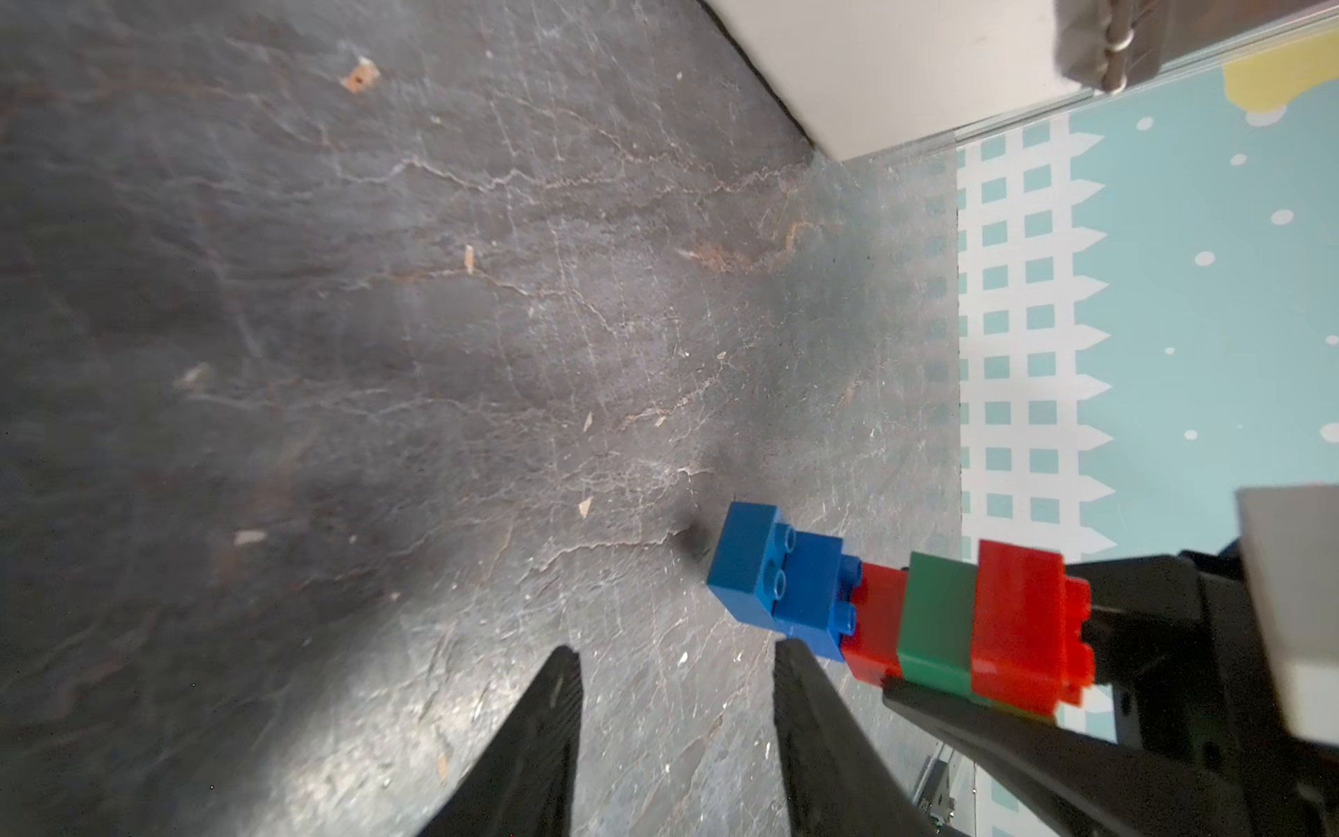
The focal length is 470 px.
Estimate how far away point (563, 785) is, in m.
0.083
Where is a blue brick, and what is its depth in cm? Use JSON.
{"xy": [746, 579], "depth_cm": 16.1}
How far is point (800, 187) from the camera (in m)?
0.266
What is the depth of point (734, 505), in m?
0.179
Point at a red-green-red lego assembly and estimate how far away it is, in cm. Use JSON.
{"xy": [964, 629], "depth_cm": 14.2}
